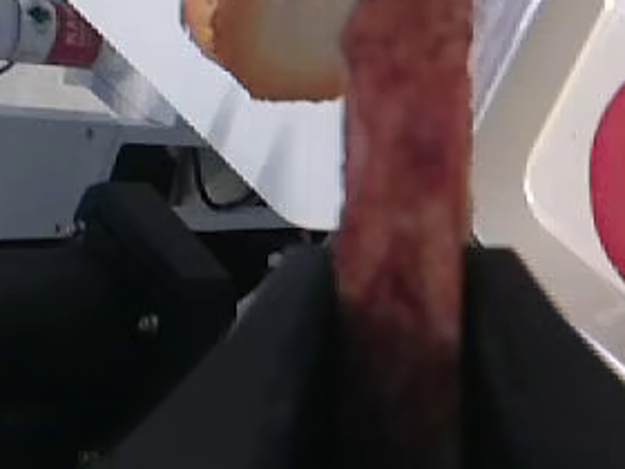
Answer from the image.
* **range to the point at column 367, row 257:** 10.4 centimeters
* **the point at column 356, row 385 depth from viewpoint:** 10.4 centimeters
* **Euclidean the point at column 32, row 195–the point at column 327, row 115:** 73.9 centimeters
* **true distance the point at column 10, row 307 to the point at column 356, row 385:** 37.9 centimeters
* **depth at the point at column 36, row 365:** 46.7 centimeters
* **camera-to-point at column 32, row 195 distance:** 111.7 centimeters
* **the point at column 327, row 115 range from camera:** 43.5 centimeters
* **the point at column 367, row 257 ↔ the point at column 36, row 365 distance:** 38.4 centimeters
